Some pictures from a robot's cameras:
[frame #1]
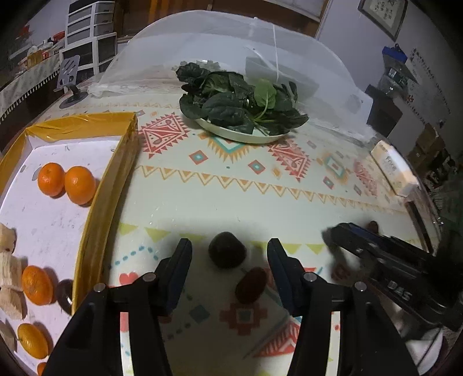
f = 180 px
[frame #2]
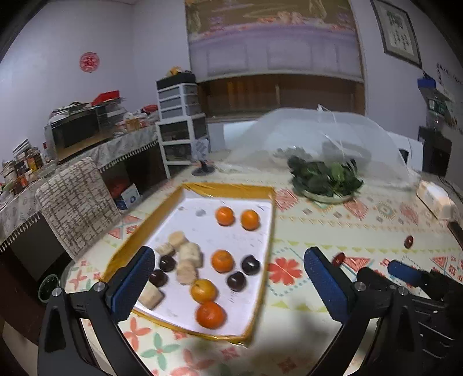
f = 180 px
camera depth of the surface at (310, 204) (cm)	38.6
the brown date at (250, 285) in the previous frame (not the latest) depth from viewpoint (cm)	11.7
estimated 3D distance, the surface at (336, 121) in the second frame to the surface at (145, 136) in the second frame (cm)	148.2
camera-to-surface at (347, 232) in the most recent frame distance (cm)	28.8
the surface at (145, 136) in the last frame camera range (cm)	141.5
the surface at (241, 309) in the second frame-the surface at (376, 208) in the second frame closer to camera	surface at (241, 309) in the second frame
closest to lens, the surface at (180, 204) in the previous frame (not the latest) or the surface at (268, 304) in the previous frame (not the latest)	surface at (268, 304) in the previous frame (not the latest)
